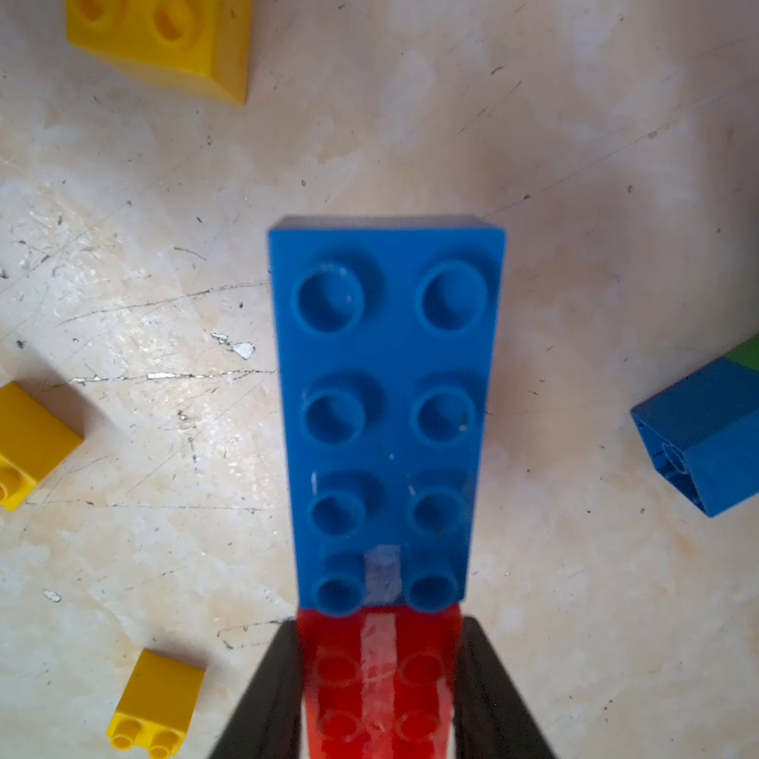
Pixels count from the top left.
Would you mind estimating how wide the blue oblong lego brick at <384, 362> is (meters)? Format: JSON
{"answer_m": 0.030}

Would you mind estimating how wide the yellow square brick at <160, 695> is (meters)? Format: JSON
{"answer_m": 0.031}

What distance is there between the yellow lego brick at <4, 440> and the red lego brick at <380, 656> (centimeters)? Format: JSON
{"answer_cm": 14.0}

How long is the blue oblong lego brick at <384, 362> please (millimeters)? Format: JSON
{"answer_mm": 61}

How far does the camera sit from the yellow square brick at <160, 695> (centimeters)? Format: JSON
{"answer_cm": 20.2}

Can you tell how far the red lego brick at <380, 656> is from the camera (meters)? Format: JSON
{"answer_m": 0.087}

